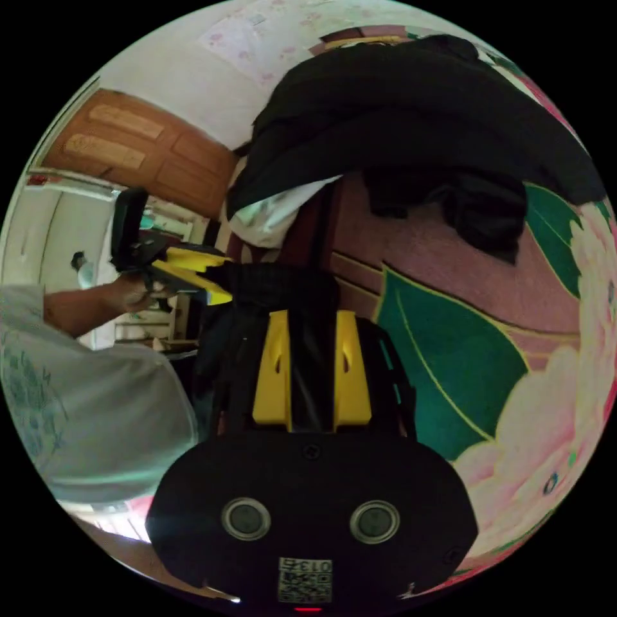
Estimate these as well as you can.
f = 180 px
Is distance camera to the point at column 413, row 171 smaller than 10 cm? No.
